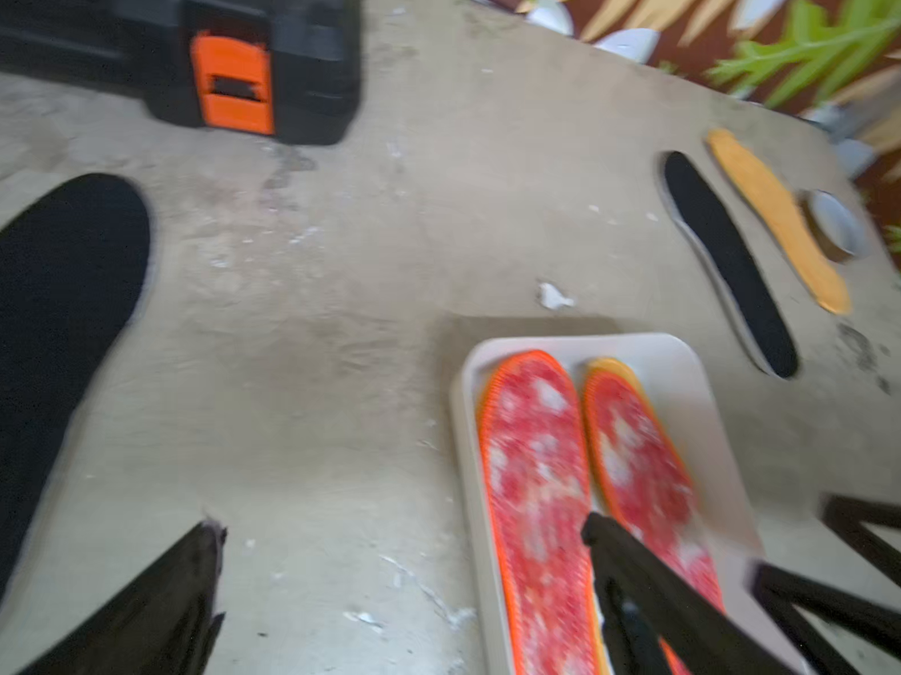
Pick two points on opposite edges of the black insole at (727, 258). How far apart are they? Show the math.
Physical size: about 23.8 cm
Endpoints: (671, 152), (790, 376)
Size in pixels = sqrt((790 - 671)^2 + (376 - 152)^2) = 254 px
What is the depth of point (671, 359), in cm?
28.3
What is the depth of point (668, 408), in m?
0.290
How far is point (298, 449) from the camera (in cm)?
21.3
